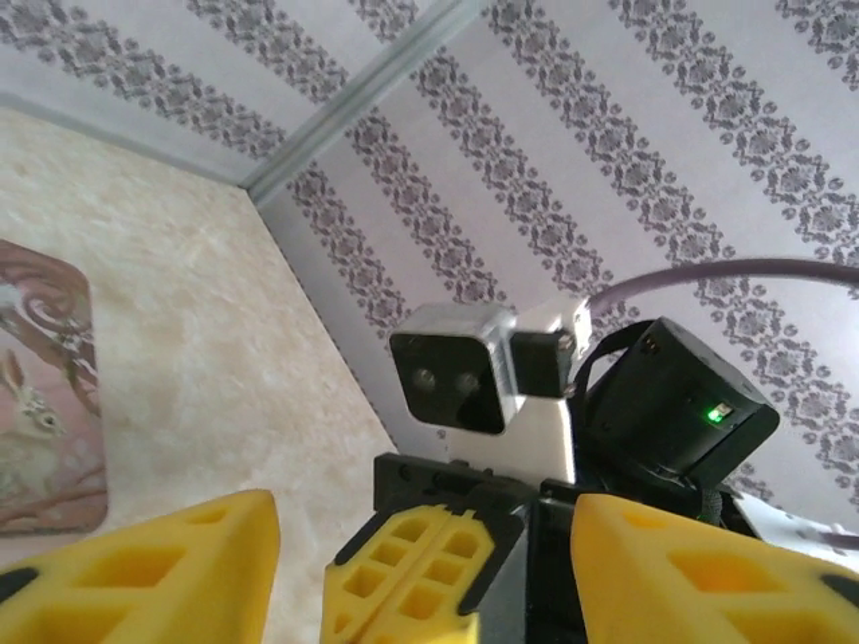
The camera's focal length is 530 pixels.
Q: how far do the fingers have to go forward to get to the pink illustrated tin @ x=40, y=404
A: 15.1 cm
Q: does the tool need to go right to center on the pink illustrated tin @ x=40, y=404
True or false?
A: false
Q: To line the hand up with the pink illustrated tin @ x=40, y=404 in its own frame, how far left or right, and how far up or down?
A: left 19.5 cm and down 8.1 cm
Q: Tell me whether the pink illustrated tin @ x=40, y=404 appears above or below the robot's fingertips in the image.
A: above
